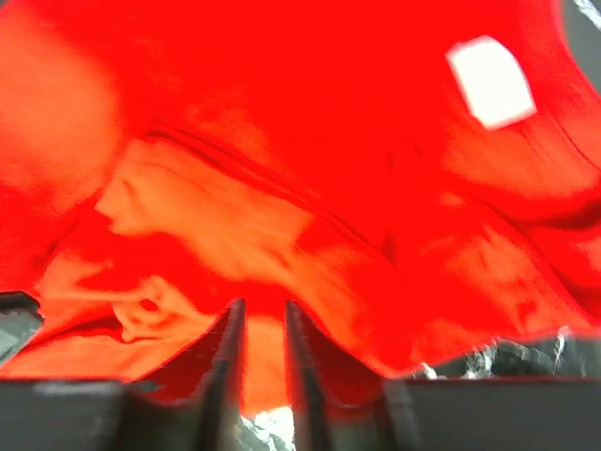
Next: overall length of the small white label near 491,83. 3 cm
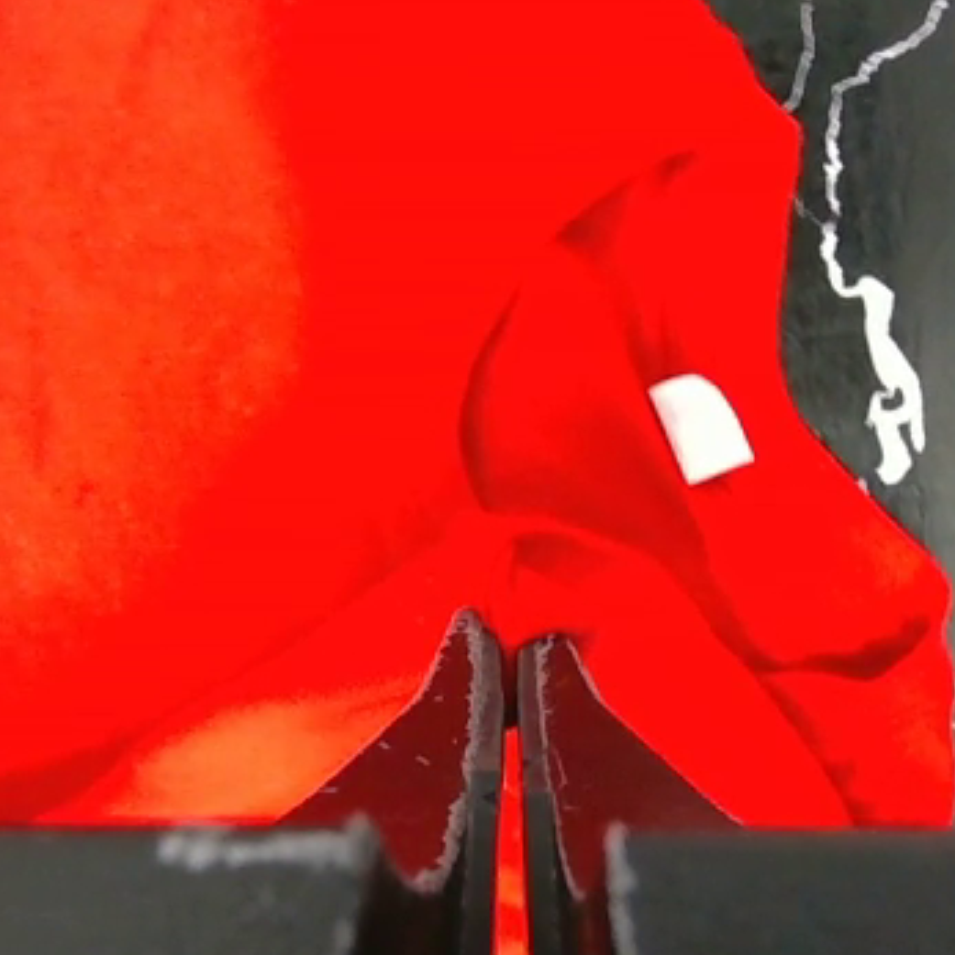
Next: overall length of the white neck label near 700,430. 3 cm
